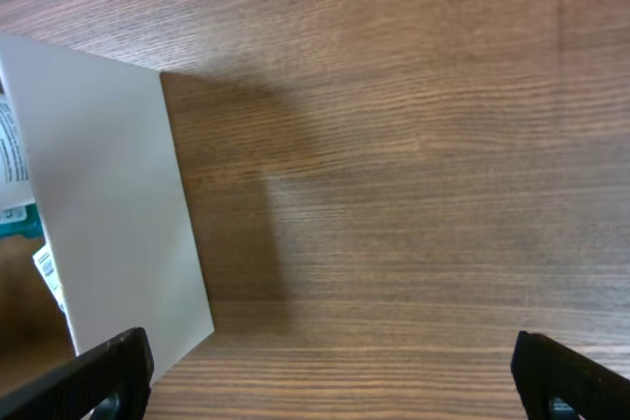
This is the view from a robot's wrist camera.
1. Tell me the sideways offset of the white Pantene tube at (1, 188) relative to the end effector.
150 mm left
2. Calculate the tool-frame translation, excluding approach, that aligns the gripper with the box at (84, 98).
131 mm left, 43 mm up
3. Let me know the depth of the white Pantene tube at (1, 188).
Roughly 165 mm
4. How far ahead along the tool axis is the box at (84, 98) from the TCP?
Roughly 124 mm
